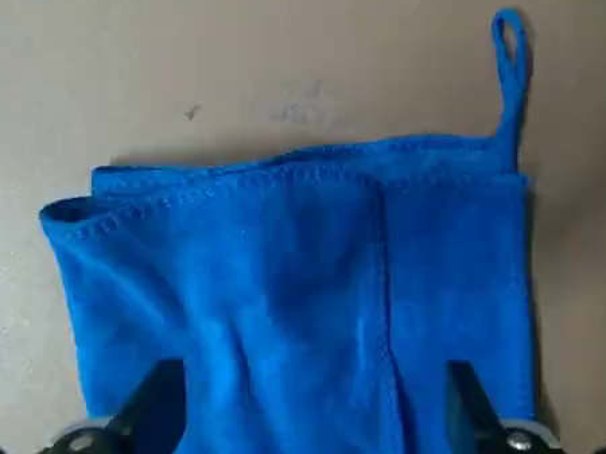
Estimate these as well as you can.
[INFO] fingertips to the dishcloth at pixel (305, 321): 0.034 m
